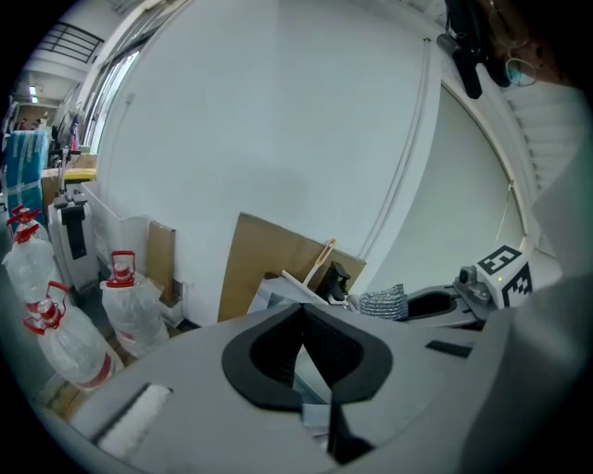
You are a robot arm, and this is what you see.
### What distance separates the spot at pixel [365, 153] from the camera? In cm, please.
It's about 52.3 cm away.

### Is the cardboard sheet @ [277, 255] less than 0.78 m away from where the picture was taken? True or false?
true

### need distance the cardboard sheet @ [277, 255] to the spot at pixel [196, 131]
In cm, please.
I get 73.1 cm.

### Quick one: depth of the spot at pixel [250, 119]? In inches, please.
Approximately 19.5 in.

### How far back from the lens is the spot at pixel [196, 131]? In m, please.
0.501 m.

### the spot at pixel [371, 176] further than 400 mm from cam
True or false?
true

